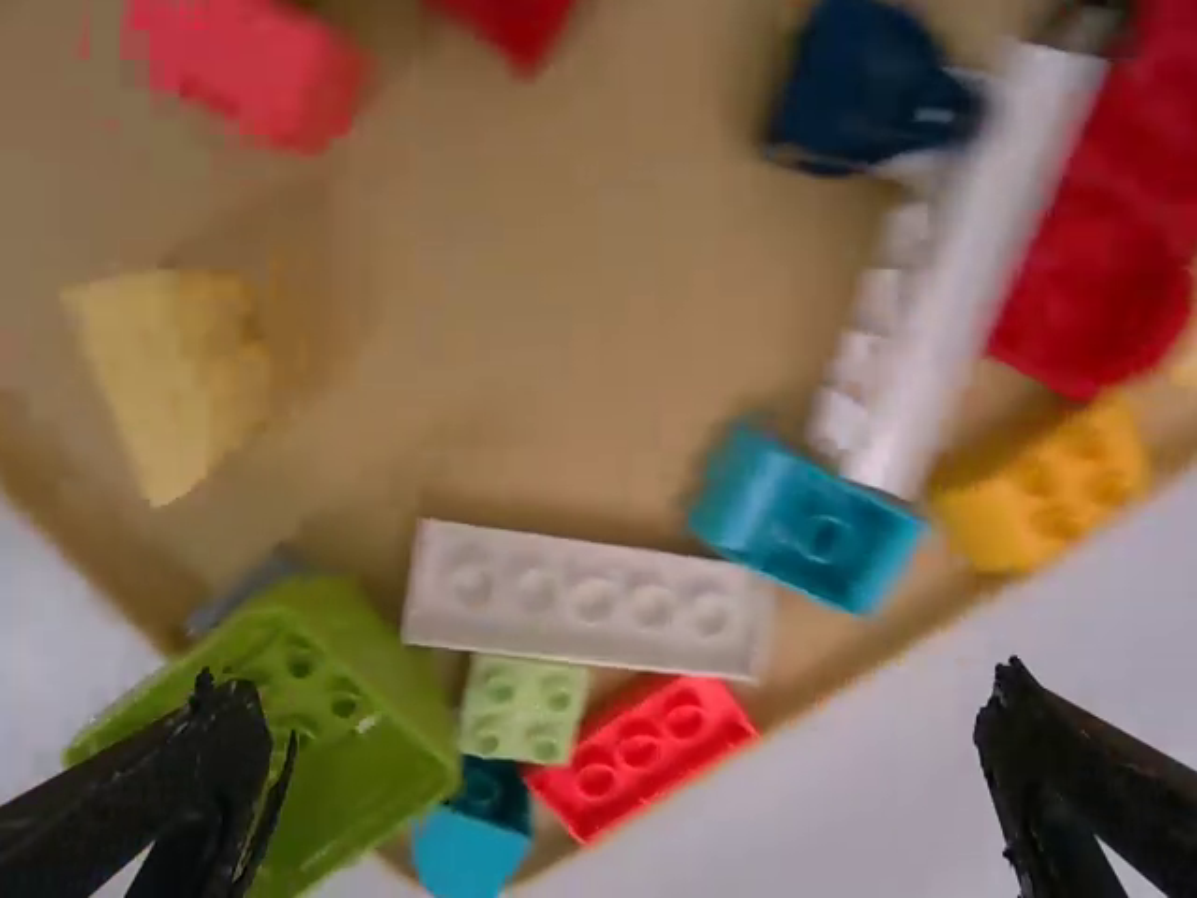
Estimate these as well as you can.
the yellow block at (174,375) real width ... 3.8 cm
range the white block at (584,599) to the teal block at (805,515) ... 6.3 cm
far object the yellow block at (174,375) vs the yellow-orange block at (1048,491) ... The yellow-orange block
